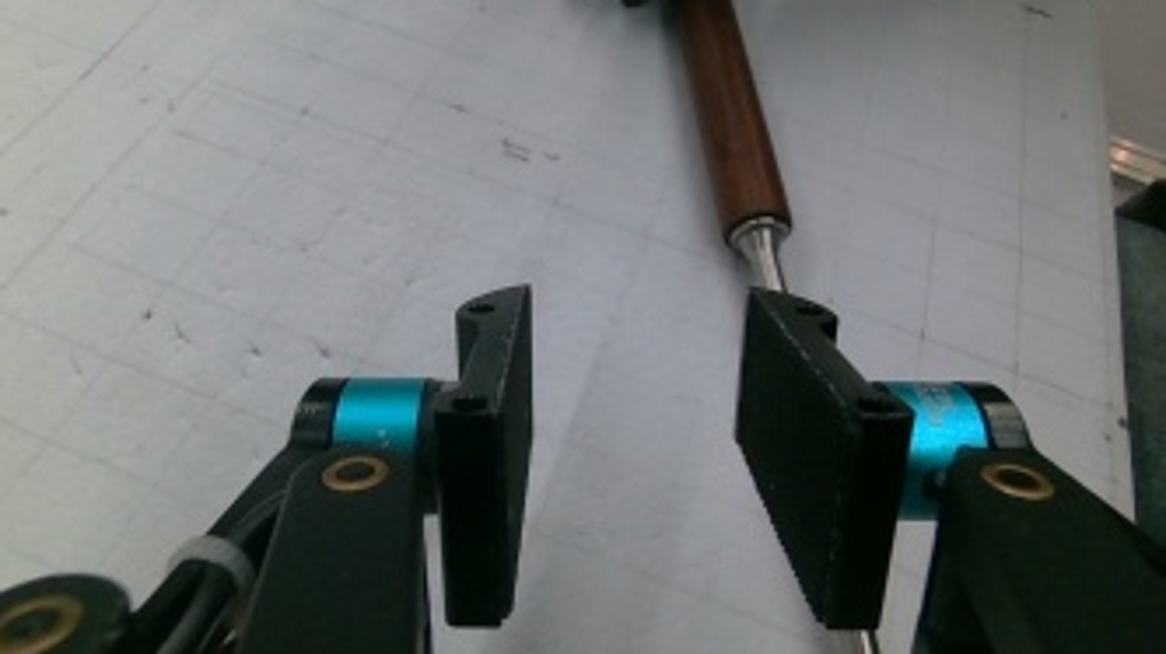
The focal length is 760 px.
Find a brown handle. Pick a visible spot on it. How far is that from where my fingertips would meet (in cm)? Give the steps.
Where the fingertips would meet: at (633, 356), depth ~ 11.2 cm
Brown handle: at (730, 117), depth ~ 19.8 cm
Ahead = object depth - fingertip depth = 19.8 - 11.2 = 8.6 cm
Right of the fingertips ~ 3.4 cm
Down from the fingertips ~ -5.7 cm
Straight-line distance = sqrt(ahead**2 + right**2 + down**2) = sqrt(8.6**2 + 3.4**2 + (-5.7)**2) = 10.9 cm
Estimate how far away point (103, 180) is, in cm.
18.0
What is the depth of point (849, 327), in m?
0.185
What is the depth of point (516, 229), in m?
0.188
